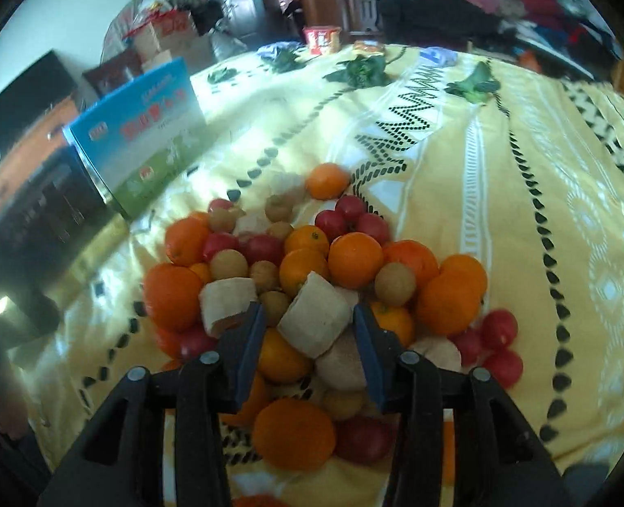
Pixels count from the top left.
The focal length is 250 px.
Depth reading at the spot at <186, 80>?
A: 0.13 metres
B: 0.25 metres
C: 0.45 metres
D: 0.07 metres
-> B
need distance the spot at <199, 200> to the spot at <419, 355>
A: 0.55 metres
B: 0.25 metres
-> B
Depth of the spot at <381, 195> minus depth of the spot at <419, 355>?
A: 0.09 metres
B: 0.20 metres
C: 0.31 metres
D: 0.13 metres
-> D
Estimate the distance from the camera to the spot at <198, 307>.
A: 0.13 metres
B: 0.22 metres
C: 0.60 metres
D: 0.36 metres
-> A
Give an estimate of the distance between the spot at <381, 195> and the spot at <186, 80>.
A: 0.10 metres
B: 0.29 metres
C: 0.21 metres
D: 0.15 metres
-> B
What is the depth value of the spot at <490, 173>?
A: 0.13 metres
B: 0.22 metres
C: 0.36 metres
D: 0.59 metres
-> B
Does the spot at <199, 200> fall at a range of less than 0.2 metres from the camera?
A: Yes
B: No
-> B
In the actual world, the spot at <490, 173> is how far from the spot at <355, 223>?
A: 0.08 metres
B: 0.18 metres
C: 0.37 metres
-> B
